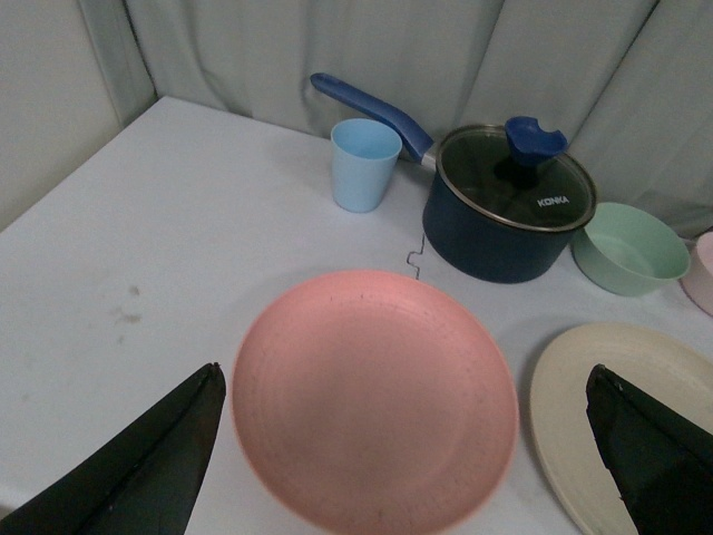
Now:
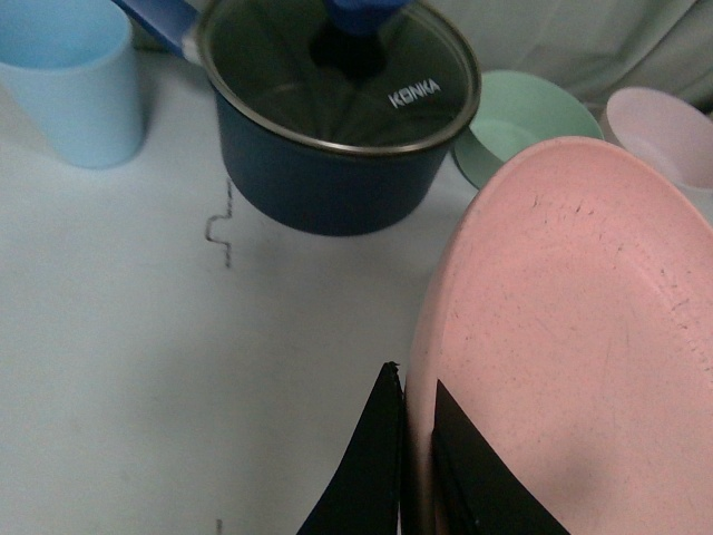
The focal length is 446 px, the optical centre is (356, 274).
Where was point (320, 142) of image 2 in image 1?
[494, 216]
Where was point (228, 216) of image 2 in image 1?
[420, 253]
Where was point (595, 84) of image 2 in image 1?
[695, 225]
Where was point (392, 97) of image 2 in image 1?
[539, 201]
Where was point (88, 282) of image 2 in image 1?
[342, 267]
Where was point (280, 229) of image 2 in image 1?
[450, 267]
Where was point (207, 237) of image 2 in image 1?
[407, 261]
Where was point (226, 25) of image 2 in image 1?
[451, 150]
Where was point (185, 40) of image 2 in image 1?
[425, 154]
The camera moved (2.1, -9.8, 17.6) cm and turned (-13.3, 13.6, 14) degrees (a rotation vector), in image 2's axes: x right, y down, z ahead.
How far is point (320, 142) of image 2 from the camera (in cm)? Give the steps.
Match in image 1: (494, 216)
Lens distortion: small
Without the rotation = (494, 216) rotated by (13.3, -13.6, -14) degrees = (359, 90)
Disparity in y = 90 − 142 = -52 px
Pixels from centre = 90 − 274 = -184 px
Depth = (focal length × move down − pixels from centre × move ahead) ÷ disparity = (446 × (-9.8) − (-184) × 17.6) ÷ (-52) = (-4370.8 − (-3238.4)) ÷ (-52) = -1132.4 ÷ (-52) = 21.8 cm
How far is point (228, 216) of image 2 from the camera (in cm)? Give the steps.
Match in image 1: (420, 253)
Lens distortion: small
Without the rotation = (420, 253) rotated by (13.3, -13.6, -14) degrees = (294, 145)
Disparity in y = 145 − 216 = -71 px
Pixels from centre = 145 − 274 = -129 px
Depth = (focal length × move down − pixels from centre × move ahead) ÷ disparity = (446 × (-9.8) − (-129) × 17.6) ÷ (-71) = (-4370.8 − (-2270.4)) ÷ (-71) = -2100.4 ÷ (-71) = 29.6 cm
